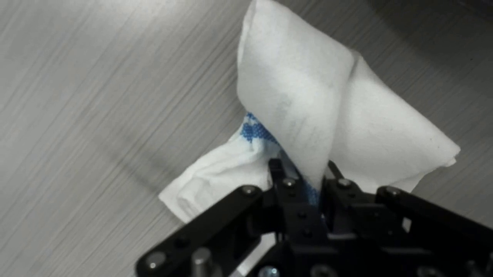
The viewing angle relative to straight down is 16 degrees.
